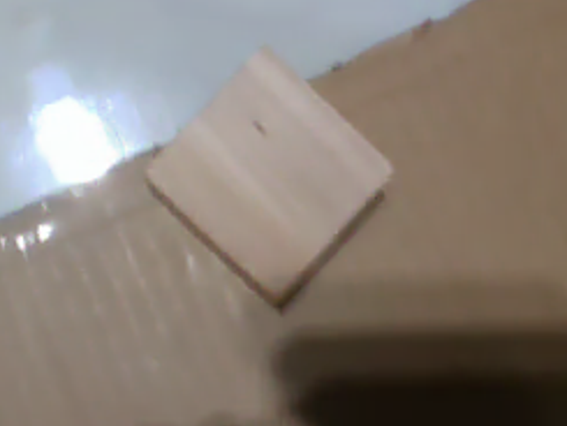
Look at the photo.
Find the distance between point [142, 135] and the camera. Measure in cm.
Approx. 33.2 centimeters

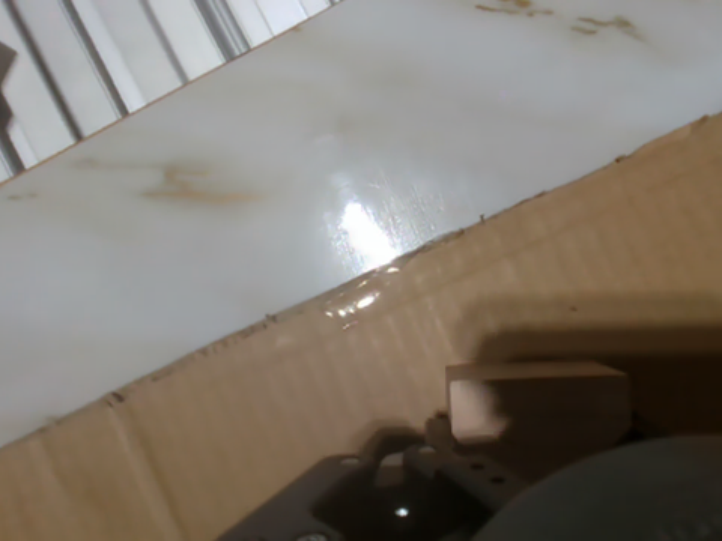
Find the distance between point [530, 319] and the camera. Measure in cm.
Approx. 23.9 centimeters

